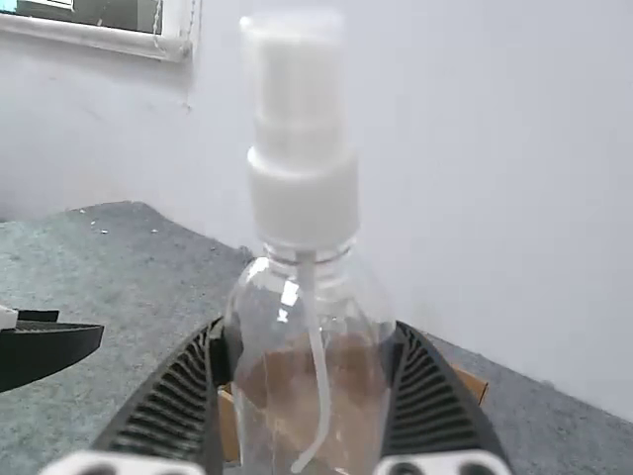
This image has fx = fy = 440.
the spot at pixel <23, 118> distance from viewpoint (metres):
0.885
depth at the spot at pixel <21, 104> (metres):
0.878
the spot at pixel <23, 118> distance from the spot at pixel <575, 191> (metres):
0.976
